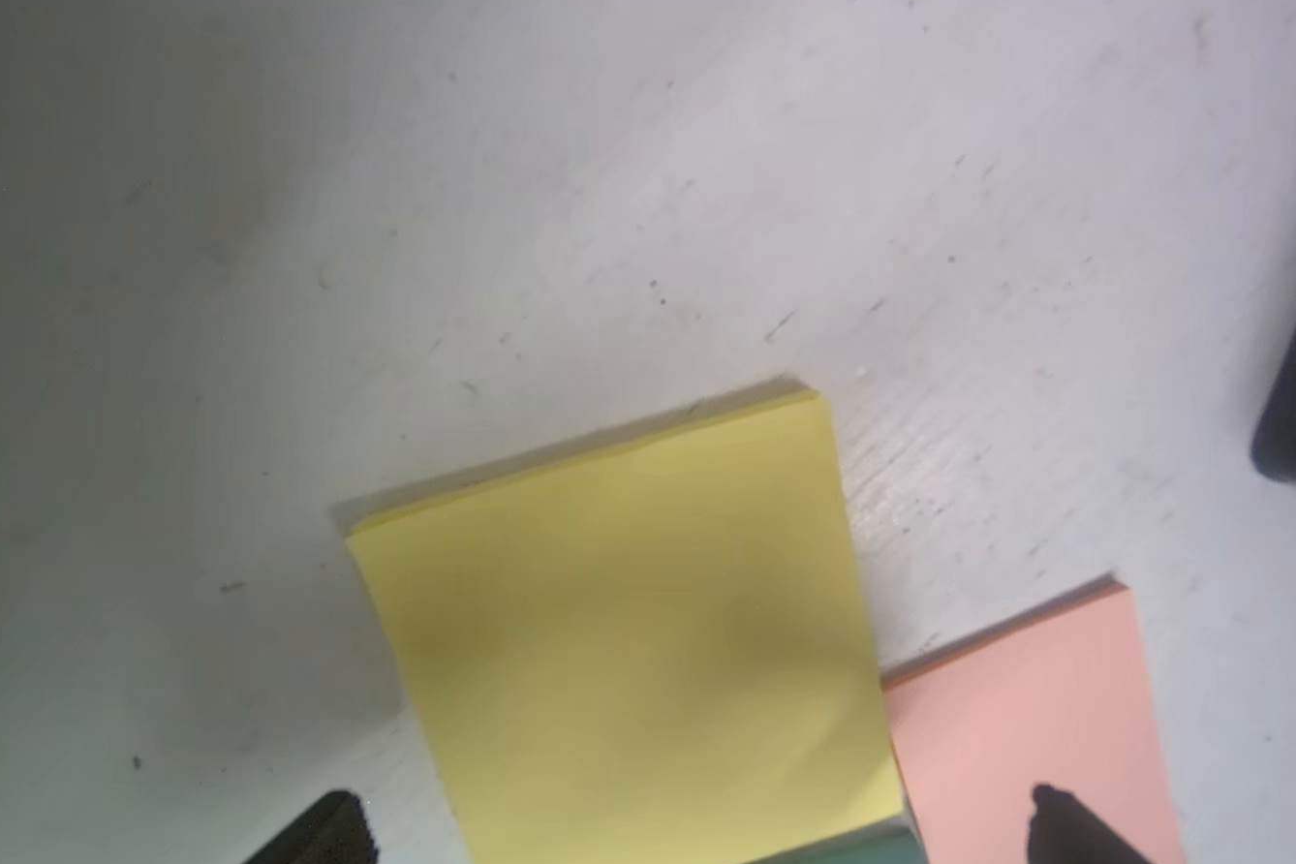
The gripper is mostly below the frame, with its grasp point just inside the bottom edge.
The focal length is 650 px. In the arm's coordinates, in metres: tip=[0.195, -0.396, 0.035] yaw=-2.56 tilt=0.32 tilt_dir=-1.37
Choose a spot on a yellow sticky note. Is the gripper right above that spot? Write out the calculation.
Yellow sticky note: pixel (622, 602)
Going straight down, the gripper lands at: (696, 729)
Gap right in the image ≈ -0.013 m
Gap up in the image ≈ 0.023 m
Image right, in the arm's axes = (cos(yaw), sin(yaw)) = (cos(-2.56), sin(-2.56)) = (-0.836, -0.549)
Image up, in the arm's axes = (-sin(yaw), cos(yaw)) = (0.549, -0.836)
Move = gap right × image right + gap up × image up = -0.013 × (-0.836, -0.549) + 0.023 × (0.549, -0.836) = (0.023, -0.012) m
Goal = tip + move = (0.195, -0.396) + (0.023, -0.012) = (0.218, -0.408) m
Distance to move = √(0.023² + (-0.012)²) = 0.026 m
Lined up (within 0.02 m)? 0.026 ≥ 0.02, so no
